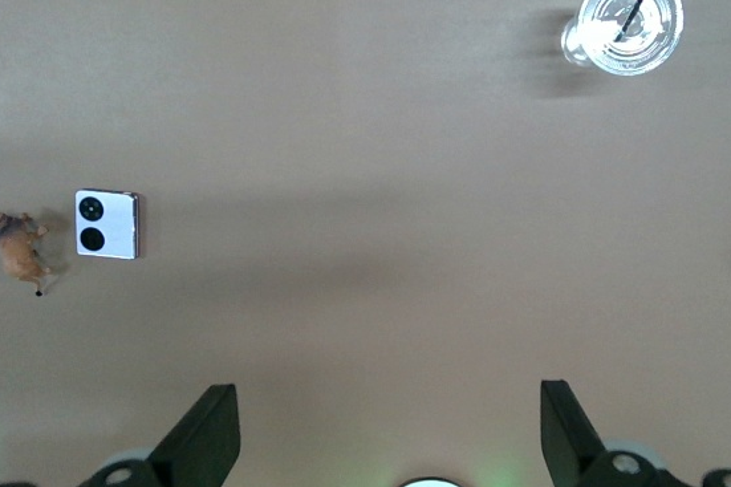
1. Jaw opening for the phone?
8.1 centimetres.
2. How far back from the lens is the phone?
65.3 centimetres.
